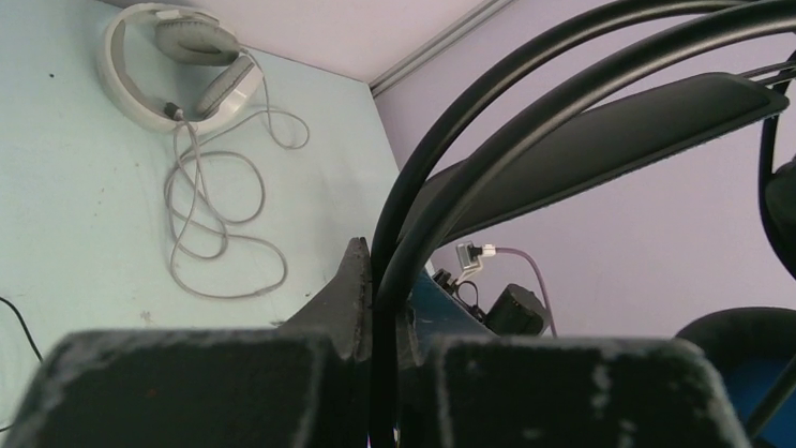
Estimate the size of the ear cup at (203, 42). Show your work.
Physical size ≈ 11.1 cm
Opposite edges: (156, 40), (238, 44)
Size in pixels = √((238 − 156)² + (44 − 40)²) = 82 px
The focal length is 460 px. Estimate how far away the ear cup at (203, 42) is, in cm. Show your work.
Depth = focal length × physical size / size in pixels = 460 × 11.1 / 82 = 62.3 cm
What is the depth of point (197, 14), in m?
0.631
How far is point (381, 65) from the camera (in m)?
1.055
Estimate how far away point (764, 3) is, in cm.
8.0
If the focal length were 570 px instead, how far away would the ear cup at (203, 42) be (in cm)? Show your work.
Depth = focal length × physical size / size in pixels = 570 × 11.1 / 82 = 77.2 cm
